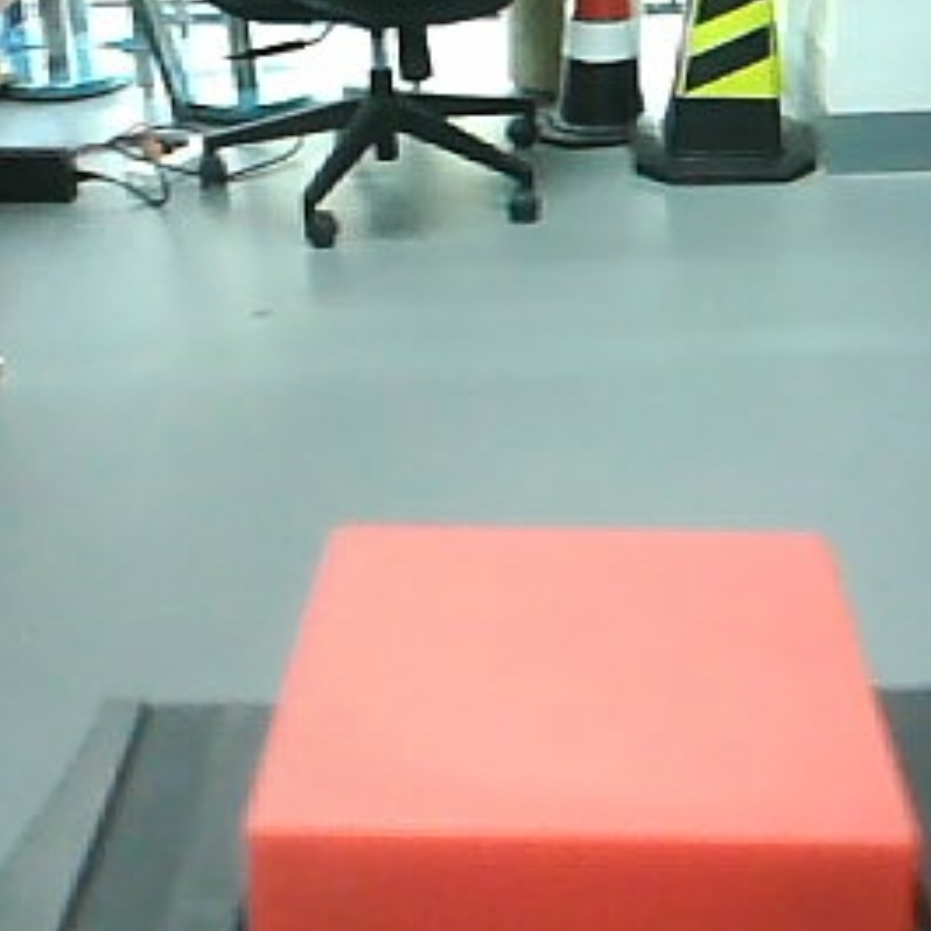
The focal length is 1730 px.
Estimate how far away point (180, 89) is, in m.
3.511
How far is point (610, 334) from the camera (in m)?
2.554
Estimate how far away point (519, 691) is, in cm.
9.2
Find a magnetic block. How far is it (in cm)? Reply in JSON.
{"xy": [589, 834], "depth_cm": 8.3}
